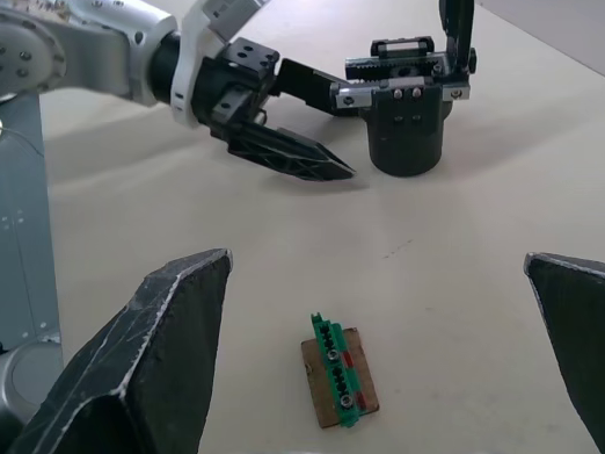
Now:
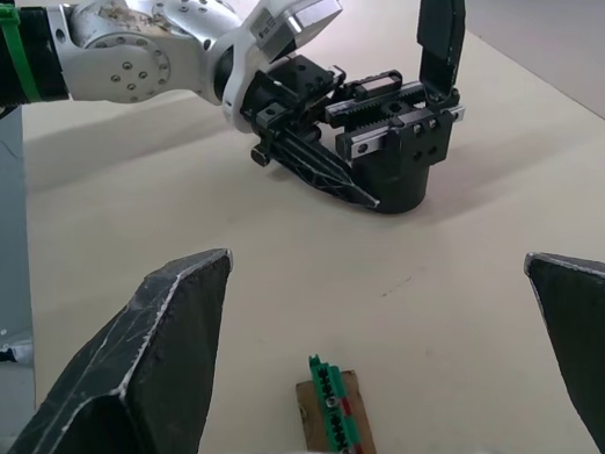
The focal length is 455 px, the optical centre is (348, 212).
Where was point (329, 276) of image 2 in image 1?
[332, 242]
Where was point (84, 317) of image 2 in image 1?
[103, 290]
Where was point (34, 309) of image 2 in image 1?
[57, 284]
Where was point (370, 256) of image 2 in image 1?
[371, 221]
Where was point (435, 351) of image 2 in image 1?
[434, 307]
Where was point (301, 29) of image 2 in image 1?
moved
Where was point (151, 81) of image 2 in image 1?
moved
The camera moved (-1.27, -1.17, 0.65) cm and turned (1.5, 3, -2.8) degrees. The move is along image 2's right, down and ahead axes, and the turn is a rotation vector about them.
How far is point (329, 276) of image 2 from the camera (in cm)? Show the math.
In image 1: (332, 242)
Lens distortion: small
Without the rotation = (332, 242) rotated by (-1.5, -3, 2.8) degrees = (306, 253)
Disparity in x = 306 - 329 = -23 px
Pixels from centre = 306 - 348 = -42 px
Depth = (focal length * move right - pixels from centre * move ahead) / disparity = (455 * (-1.27) - (-42) * 0.65) / (-23) = (-577.85 - (-27.3)) / (-23) = -550.55 / (-23) = 23.9 cm
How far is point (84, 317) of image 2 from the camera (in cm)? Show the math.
In image 1: (103, 290)
Lens distortion: small
Without the rotation = (103, 290) rotated by (-1.5, -3, 2.8) degrees = (66, 292)
Disparity in y = 292 - 317 = -25 px
Pixels from centre = 292 - 212 = 80 px
Depth = (focal length * move down - pixels from centre * move ahead) / disparity = (455 * (-1.17) - 80 * 0.65) / (-25) = (-532.35 - 52) / (-25) = -584.35 / (-25) = 23.4 cm
